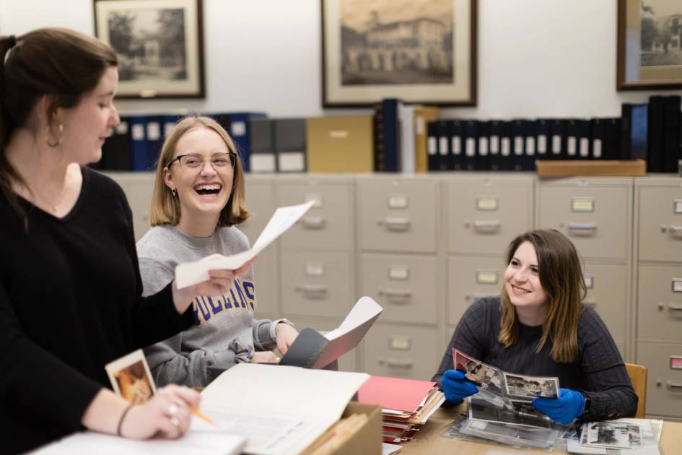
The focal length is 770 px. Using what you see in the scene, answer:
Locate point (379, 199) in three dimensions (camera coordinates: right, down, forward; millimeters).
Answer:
(201, -144, 3961)

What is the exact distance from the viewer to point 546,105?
163 inches

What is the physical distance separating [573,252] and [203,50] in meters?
3.05

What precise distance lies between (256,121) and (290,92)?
424mm

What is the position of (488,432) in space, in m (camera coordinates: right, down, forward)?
(0.35, 0.49, 1.82)

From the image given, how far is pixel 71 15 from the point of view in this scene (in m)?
4.91

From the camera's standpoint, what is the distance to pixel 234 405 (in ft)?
4.19

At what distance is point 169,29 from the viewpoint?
4.71 metres

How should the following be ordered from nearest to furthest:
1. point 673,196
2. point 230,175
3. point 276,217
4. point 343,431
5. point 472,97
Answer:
point 343,431 < point 276,217 < point 230,175 < point 673,196 < point 472,97

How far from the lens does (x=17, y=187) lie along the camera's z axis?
4.21ft

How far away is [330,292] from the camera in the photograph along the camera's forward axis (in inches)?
160

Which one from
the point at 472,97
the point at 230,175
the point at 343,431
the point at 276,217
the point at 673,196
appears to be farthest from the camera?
the point at 472,97

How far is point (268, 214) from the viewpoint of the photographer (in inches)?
163

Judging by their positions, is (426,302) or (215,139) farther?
(426,302)

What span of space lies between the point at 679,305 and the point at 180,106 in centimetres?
308

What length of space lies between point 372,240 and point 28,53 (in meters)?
2.85

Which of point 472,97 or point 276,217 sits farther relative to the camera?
point 472,97

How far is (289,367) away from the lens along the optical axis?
1451 mm

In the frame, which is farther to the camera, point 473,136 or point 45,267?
point 473,136

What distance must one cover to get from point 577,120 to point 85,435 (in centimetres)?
319

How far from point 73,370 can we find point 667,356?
123 inches

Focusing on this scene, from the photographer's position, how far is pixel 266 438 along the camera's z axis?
1.15 metres

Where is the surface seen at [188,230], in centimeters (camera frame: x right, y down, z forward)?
(-40, 1, 198)
